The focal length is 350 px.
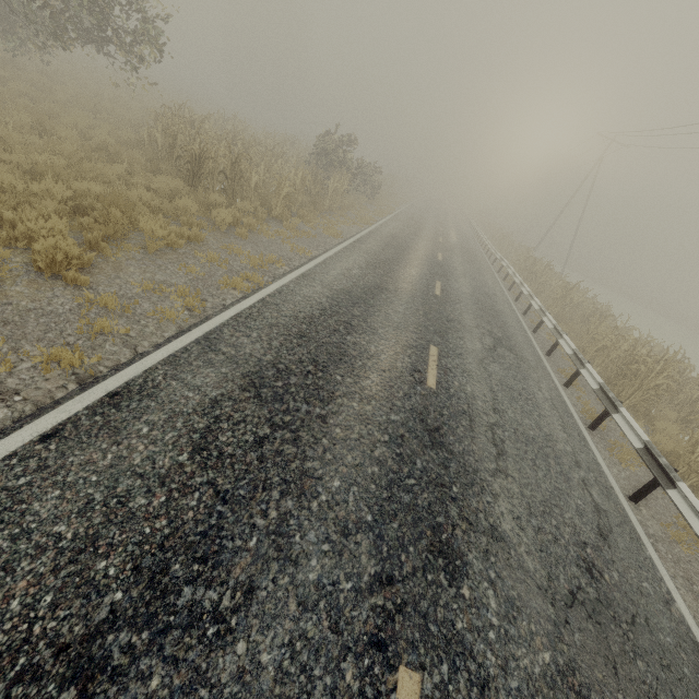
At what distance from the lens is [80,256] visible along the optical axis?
17.8 feet

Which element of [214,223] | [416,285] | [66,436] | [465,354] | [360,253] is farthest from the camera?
[360,253]

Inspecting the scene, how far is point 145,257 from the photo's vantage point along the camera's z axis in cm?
661

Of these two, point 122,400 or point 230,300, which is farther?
point 230,300

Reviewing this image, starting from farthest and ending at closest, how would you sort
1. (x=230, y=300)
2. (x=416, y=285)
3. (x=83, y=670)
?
(x=416, y=285) > (x=230, y=300) > (x=83, y=670)

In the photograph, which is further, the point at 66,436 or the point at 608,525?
the point at 608,525

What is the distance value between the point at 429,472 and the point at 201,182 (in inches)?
427

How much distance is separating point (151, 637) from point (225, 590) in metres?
0.49

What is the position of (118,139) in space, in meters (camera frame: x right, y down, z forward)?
(-7.95, -7.23, 12.02)

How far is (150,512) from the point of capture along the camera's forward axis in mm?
2812

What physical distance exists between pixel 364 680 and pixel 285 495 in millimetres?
1482

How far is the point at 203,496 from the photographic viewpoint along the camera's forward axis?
3.08m

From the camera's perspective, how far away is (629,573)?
14.4 ft

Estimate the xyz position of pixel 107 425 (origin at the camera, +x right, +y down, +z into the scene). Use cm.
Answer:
(-231, 72, 334)

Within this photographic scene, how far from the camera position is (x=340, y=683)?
236cm

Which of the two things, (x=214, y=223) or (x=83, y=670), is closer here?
(x=83, y=670)

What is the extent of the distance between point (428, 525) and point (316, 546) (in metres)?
1.30

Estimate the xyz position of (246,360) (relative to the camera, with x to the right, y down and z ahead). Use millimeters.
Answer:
(-1443, 160, 4887)

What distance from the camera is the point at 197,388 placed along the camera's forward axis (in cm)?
413

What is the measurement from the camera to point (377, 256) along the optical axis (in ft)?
41.4

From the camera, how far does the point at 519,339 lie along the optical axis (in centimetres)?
1108

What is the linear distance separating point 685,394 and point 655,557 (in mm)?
9501
